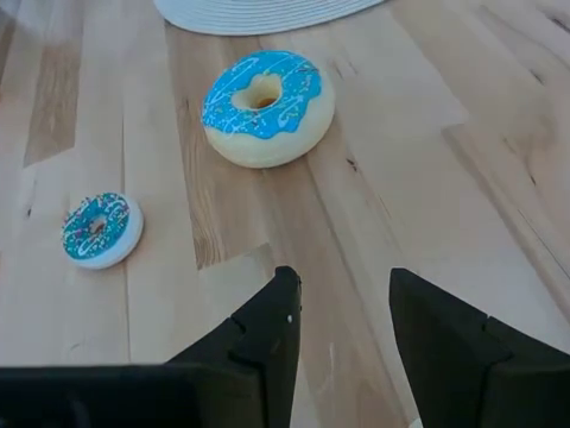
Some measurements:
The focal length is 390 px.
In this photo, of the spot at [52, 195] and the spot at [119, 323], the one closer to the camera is the spot at [119, 323].
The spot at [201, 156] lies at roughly 26 centimeters from the camera.
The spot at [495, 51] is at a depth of 23 centimeters.
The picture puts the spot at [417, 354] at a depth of 8 centimeters.
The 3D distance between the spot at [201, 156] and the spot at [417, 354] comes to 21 centimeters.
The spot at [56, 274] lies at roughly 25 centimeters from the camera.
